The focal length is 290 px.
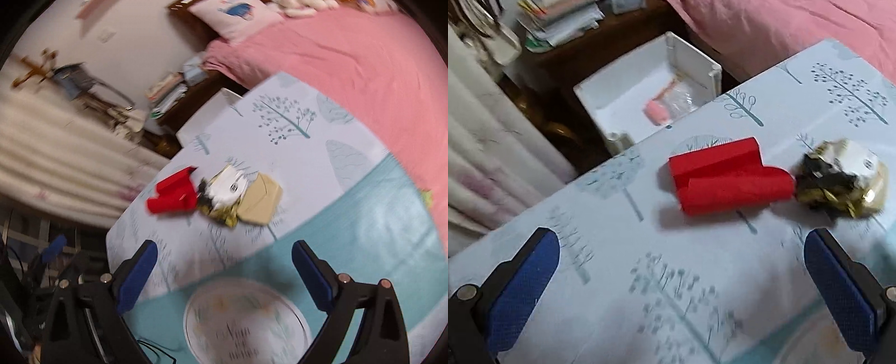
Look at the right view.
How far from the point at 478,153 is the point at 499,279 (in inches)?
21.23

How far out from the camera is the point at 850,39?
535 mm

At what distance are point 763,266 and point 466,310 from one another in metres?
0.242

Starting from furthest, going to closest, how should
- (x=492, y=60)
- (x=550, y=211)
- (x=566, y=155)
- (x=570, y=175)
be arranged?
(x=566, y=155), (x=570, y=175), (x=492, y=60), (x=550, y=211)

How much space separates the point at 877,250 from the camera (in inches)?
9.29

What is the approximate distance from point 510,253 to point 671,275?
186mm

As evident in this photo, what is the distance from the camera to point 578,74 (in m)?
0.836

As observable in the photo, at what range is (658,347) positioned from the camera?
23.5 cm

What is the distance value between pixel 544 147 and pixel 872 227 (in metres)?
0.808

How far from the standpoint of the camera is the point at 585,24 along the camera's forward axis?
2.466 ft

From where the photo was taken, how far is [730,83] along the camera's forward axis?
0.826 meters

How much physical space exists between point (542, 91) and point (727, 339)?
1154 millimetres

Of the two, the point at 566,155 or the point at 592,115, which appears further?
the point at 566,155

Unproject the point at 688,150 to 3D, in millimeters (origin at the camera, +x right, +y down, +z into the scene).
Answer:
(18, -35, 319)

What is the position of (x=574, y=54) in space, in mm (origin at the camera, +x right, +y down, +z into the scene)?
(-292, -371, 775)

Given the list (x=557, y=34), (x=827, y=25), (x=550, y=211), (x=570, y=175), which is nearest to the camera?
(x=550, y=211)

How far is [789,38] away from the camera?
0.561 meters

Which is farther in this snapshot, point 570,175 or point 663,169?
point 570,175

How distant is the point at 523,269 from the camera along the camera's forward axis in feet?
0.285

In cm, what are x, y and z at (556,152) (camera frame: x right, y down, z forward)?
(-35.6, -8.5, 85.6)

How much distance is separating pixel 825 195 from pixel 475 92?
2.145 ft

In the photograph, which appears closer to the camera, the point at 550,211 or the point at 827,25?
the point at 550,211

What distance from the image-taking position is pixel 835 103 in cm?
31.7
